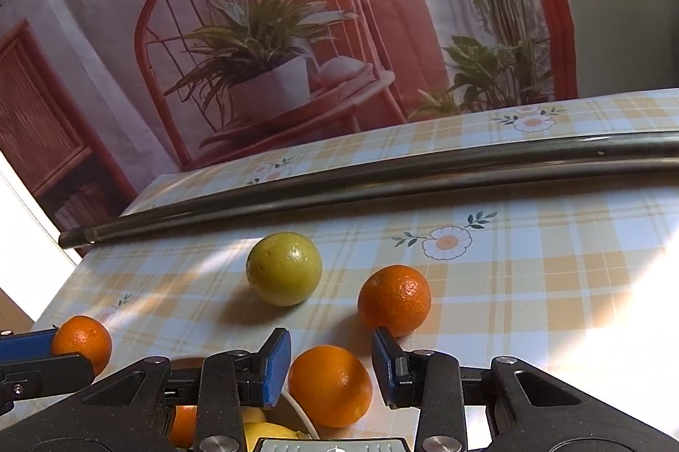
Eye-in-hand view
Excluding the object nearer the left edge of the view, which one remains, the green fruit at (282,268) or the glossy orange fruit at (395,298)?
the glossy orange fruit
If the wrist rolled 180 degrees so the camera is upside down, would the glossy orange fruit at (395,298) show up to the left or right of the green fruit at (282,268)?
left
